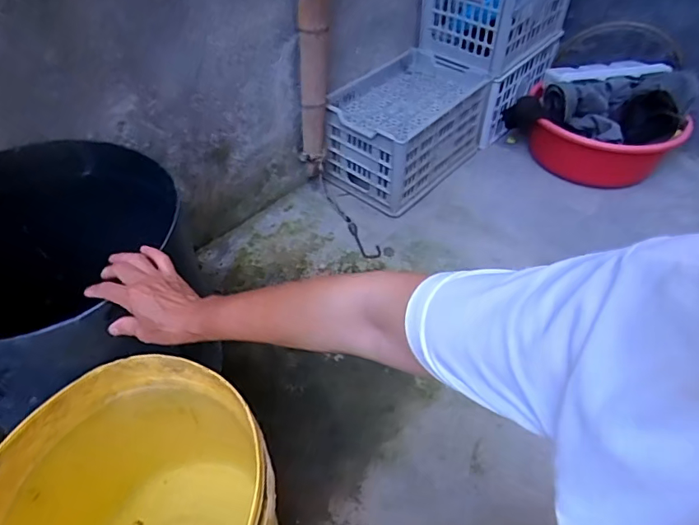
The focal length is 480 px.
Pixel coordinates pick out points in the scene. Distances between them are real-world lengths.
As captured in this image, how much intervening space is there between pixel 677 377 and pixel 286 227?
3.781ft

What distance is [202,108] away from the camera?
1006 mm

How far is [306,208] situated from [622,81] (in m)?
0.947

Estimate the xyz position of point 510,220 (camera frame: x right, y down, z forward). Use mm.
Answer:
(473, -123, 1397)

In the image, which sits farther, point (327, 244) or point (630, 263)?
point (327, 244)

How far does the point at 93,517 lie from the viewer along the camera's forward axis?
63.3 centimetres

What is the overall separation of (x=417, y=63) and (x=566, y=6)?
0.490 m

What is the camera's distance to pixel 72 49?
30.18 inches

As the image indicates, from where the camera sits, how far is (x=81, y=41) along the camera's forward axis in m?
0.766

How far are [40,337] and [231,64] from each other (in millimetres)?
687

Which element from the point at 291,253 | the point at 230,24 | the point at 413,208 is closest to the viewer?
the point at 230,24

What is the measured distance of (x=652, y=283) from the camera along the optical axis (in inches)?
7.92

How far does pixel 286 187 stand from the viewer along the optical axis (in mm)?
1318

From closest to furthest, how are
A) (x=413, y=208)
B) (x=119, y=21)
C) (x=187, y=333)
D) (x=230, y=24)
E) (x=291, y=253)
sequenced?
1. (x=187, y=333)
2. (x=119, y=21)
3. (x=230, y=24)
4. (x=291, y=253)
5. (x=413, y=208)

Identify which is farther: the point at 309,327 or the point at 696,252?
the point at 309,327

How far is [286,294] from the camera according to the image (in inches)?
17.06

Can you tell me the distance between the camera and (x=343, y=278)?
15.93 inches

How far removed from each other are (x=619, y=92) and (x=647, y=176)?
0.279 metres

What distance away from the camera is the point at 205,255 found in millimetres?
1180

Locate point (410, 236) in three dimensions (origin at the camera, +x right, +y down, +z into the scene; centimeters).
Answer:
(16.5, -6.9, 129.3)

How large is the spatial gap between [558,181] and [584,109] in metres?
0.222

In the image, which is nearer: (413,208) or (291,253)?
(291,253)

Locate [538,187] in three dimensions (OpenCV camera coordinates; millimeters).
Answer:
(585, -233, 1476)
